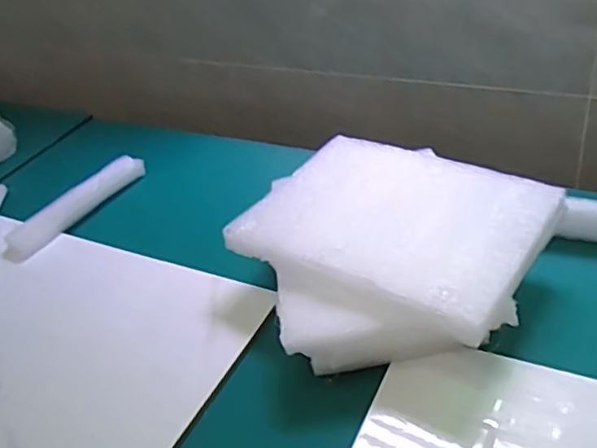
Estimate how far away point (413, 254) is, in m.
0.549
